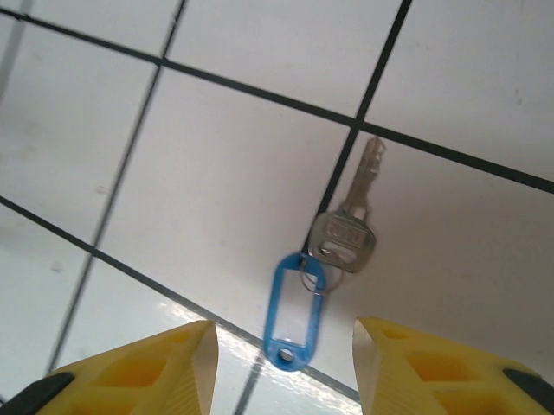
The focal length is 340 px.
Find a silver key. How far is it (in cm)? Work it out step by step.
Position in the image: (341, 241)
Opposite edges: (330, 263), (385, 147)
Size in pixels = √((385 − 330)² + (263 − 147)²) = 128 px
True size ≈ 5.1 cm
Depth = focal length × true size ÷ size in pixels = 340 × 5.1 ÷ 128 = 13.5 cm
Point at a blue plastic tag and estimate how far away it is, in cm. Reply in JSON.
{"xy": [289, 356], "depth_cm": 14.1}
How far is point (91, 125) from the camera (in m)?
0.175
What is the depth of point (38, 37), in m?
0.188
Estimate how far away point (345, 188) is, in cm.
13.7
